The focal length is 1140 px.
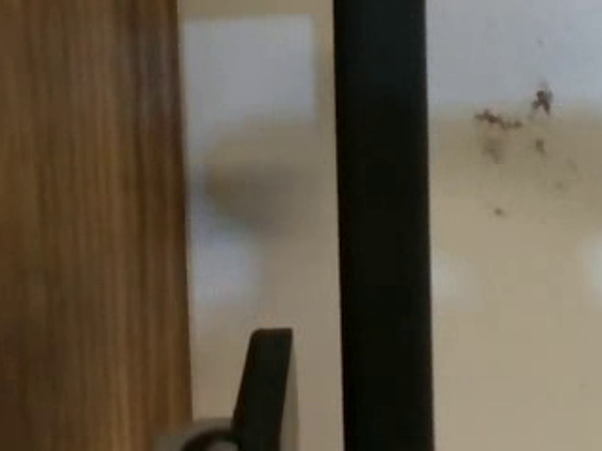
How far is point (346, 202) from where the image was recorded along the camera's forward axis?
18.2cm

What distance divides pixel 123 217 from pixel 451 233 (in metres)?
0.078

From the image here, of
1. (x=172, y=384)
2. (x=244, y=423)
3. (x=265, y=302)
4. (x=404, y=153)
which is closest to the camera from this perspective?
(x=244, y=423)

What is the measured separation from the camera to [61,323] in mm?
179

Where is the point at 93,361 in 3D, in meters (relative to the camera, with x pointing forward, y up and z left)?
(0.192, -0.022, 0.034)

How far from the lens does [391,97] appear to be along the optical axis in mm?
178

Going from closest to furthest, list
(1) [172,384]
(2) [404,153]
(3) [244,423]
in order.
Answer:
1. (3) [244,423]
2. (2) [404,153]
3. (1) [172,384]

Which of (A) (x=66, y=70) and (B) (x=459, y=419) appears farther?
(B) (x=459, y=419)

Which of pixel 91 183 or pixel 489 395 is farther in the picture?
pixel 489 395

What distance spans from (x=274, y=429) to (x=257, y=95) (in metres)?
0.124

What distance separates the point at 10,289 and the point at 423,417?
0.069 m

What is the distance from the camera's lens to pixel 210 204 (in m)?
0.258

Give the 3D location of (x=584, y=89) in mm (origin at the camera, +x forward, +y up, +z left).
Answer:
(240, 29, -60)

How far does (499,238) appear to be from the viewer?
0.248m

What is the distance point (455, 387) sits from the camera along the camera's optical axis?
0.254m

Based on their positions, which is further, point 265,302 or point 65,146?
point 265,302

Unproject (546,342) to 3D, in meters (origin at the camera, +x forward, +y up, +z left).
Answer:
(0.249, -0.025, -0.053)

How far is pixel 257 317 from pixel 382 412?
79mm

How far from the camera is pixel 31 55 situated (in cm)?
16.8

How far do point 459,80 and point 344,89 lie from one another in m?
0.072

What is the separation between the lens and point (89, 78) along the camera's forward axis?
19.1 cm

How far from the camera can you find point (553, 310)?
0.813ft
